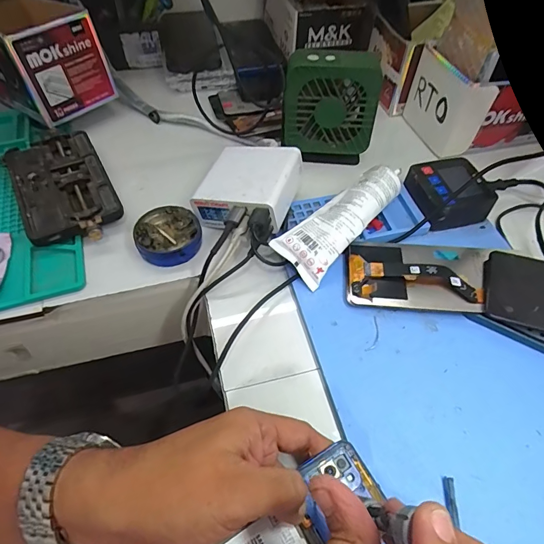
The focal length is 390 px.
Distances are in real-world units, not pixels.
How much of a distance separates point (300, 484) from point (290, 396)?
89mm

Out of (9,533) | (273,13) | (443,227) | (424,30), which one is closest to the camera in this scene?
(9,533)

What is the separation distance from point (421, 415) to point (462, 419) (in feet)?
0.097

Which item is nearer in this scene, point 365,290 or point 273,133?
point 365,290

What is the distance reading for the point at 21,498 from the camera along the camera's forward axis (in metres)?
0.213

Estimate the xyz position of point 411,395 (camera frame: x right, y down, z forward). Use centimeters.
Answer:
(10.7, 9.5, 30.1)

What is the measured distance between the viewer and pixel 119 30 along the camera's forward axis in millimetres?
526

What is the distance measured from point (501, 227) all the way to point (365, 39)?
32.8 cm

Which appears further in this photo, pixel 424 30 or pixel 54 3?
pixel 424 30

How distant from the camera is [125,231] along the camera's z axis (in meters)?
0.394

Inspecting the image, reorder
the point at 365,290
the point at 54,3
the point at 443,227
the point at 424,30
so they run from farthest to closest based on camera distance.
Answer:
the point at 424,30 > the point at 54,3 > the point at 443,227 > the point at 365,290

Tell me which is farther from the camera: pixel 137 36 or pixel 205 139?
pixel 137 36

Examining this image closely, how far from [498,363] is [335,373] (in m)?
0.132

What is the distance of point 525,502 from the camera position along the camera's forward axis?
0.857ft

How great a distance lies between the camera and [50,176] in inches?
15.88

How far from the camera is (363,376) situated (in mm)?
307

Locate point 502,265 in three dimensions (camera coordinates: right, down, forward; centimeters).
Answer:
(20.3, -0.5, 34.6)

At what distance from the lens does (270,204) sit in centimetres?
34.8

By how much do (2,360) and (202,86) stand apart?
16.18 inches

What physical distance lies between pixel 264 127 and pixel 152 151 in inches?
5.50

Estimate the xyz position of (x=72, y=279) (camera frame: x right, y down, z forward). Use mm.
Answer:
(-178, 6, 349)

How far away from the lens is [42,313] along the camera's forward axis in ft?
1.113

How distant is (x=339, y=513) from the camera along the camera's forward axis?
6.66 inches
